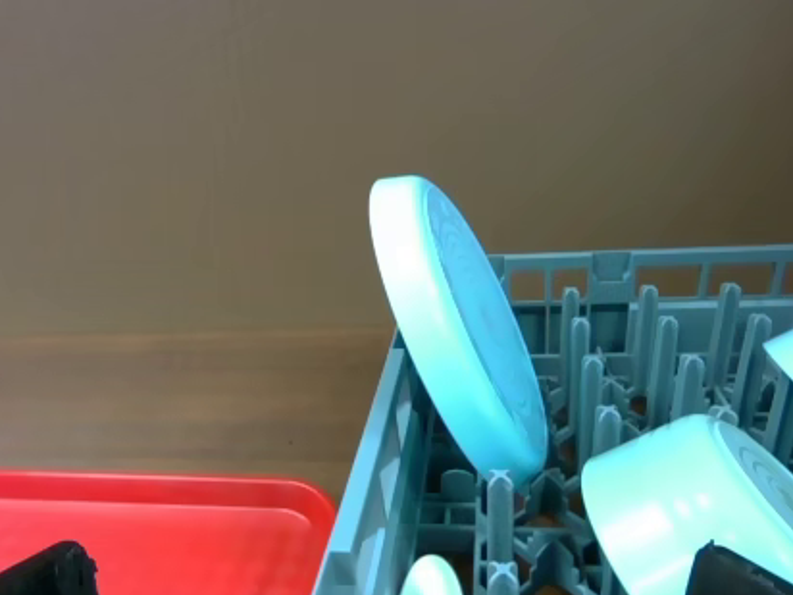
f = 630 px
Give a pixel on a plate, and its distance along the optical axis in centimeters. (453,330), 26.6 centimetres
